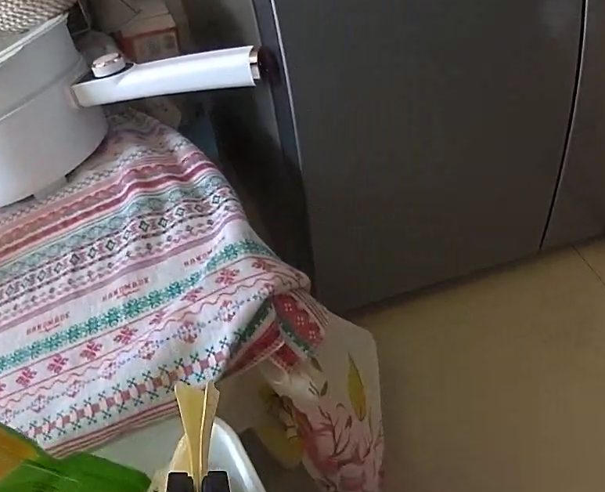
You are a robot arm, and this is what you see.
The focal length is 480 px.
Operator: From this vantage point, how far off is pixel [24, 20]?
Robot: approximately 0.444 m
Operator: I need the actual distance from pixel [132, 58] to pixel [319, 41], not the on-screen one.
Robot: approximately 0.433 m
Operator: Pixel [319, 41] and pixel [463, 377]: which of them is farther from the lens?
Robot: pixel [463, 377]
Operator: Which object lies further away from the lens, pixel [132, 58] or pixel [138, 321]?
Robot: pixel [132, 58]
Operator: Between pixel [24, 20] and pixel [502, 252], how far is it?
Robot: approximately 0.723 m
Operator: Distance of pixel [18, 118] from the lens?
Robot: approximately 0.432 m
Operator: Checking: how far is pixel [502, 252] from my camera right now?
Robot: approximately 0.725 m
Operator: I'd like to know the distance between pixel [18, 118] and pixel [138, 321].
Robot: approximately 0.277 m
